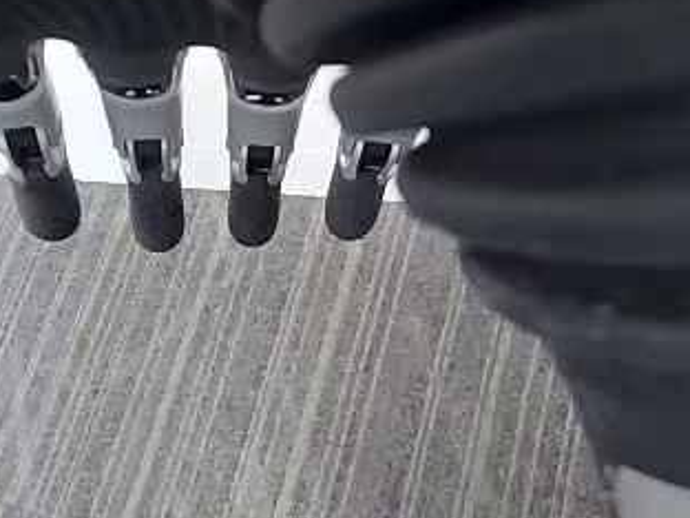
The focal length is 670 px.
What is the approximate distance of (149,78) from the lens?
0.416ft

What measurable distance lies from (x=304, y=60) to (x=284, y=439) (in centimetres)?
47.2

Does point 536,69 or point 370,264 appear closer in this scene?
point 536,69

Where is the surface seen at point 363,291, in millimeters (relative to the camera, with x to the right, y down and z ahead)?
(14, 26, 540)

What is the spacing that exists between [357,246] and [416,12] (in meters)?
0.50

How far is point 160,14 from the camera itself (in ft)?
0.27

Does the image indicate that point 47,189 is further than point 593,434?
Yes

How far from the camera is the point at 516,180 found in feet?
0.21

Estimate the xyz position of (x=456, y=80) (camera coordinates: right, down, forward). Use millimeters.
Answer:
(10, -16, 63)

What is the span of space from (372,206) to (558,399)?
34.8cm

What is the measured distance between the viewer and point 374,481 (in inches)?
19.08

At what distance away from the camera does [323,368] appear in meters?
0.53

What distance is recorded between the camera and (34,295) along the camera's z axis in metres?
0.64

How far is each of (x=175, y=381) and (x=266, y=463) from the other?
111 millimetres

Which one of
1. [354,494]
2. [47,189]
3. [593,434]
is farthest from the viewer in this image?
[354,494]

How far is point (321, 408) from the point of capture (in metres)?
0.52

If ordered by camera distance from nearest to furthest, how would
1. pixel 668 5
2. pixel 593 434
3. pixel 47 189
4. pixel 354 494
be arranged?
pixel 668 5, pixel 593 434, pixel 47 189, pixel 354 494

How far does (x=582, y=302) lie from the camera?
66 mm

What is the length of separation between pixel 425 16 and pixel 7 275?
0.70 m

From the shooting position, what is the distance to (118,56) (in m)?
0.10

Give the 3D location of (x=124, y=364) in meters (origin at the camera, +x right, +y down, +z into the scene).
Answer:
(-0.197, 0.094, 0.582)

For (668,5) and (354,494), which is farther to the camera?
(354,494)

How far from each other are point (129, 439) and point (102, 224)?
8.54 inches
